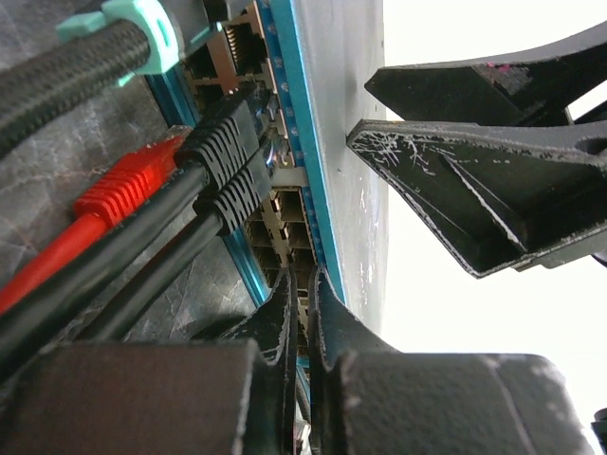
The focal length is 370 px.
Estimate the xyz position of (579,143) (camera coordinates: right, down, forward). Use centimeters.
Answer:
(8.6, -2.7, 11.7)

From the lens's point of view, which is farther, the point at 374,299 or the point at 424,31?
the point at 424,31

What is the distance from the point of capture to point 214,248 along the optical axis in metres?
0.138

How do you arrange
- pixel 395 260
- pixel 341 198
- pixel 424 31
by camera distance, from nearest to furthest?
1. pixel 341 198
2. pixel 424 31
3. pixel 395 260

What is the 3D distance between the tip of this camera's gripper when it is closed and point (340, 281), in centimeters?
1.6

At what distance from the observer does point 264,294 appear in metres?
0.169

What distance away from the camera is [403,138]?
0.455ft

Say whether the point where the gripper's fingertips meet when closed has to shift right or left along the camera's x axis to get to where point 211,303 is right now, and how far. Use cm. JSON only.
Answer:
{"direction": "left", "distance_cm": 3.4}

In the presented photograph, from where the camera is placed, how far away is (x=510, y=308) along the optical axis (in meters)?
0.698

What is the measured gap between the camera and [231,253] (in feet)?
0.491

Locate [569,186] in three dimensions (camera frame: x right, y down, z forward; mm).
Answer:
(95, -16, 134)

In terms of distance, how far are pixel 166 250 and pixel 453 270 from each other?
0.709 meters

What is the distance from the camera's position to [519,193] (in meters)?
0.141

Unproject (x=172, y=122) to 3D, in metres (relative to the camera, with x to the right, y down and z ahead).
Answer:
(-0.040, -0.031, 0.107)

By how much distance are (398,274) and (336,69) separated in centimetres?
66.2

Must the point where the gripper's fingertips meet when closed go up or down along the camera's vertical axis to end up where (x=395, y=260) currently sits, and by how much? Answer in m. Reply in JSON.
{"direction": "down", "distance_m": 0.044}

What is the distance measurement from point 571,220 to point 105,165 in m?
0.151

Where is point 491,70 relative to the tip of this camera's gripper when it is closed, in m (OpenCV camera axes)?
(0.084, -0.090, 0.016)

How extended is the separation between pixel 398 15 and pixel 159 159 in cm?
53.1

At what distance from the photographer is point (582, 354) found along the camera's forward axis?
0.656 meters

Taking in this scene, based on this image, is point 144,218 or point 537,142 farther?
point 537,142

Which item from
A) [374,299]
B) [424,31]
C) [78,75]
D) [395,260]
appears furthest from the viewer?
[395,260]

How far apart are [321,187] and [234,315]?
0.071 metres

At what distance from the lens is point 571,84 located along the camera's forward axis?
0.526 feet

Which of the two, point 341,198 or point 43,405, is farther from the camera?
point 341,198

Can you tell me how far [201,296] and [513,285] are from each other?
69.8cm

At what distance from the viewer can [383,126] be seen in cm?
14.2
